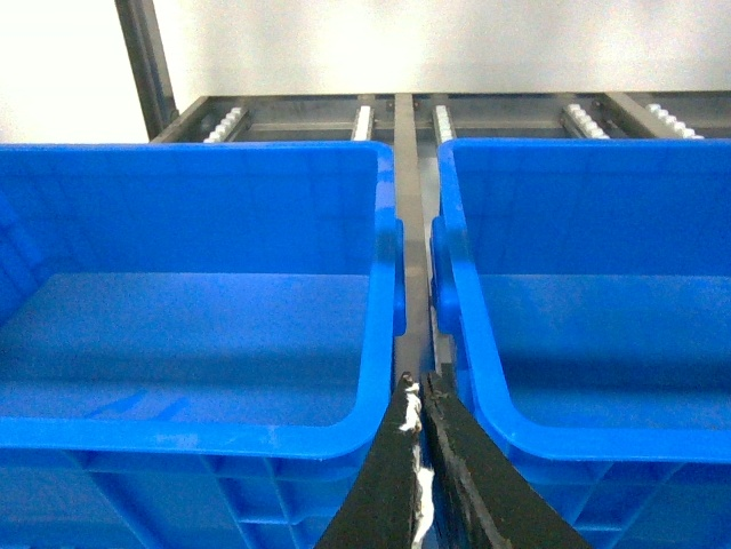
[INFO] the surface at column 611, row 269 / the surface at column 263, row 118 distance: 83 cm.
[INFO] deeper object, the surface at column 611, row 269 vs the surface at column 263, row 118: The surface at column 263, row 118.
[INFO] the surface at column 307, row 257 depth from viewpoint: 51 cm.
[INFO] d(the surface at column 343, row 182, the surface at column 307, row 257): 10 cm.
